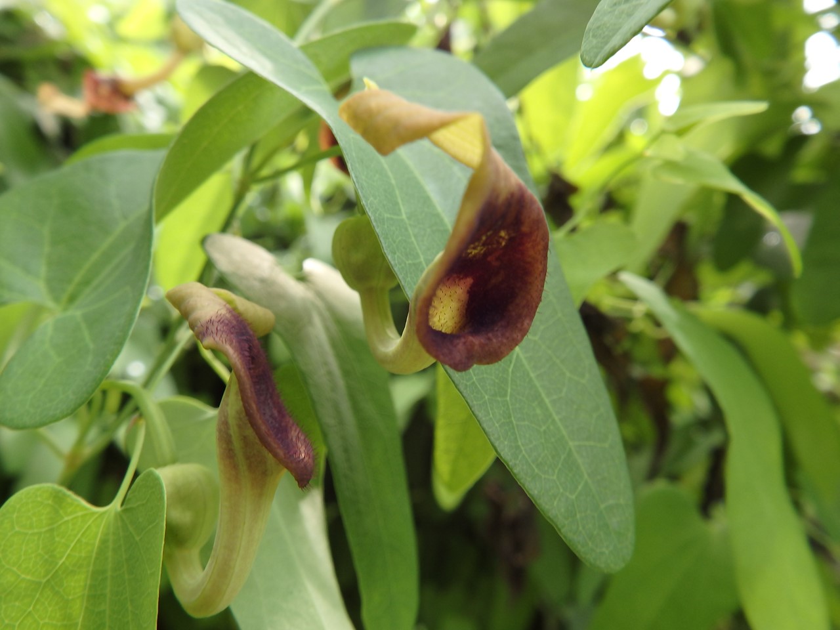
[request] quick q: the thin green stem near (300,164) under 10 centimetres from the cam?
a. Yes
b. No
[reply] b
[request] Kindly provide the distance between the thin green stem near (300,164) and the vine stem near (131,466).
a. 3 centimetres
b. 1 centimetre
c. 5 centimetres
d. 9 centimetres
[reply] c
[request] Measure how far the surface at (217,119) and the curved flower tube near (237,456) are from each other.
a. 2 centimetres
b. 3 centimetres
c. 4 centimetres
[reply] c
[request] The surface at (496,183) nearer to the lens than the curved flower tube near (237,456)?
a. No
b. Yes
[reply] b
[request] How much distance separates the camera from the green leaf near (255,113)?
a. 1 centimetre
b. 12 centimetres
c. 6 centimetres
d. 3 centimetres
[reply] b
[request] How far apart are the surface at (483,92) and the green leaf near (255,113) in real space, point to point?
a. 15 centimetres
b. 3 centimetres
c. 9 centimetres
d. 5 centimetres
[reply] b
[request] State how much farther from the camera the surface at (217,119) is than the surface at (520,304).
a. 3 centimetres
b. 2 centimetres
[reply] a
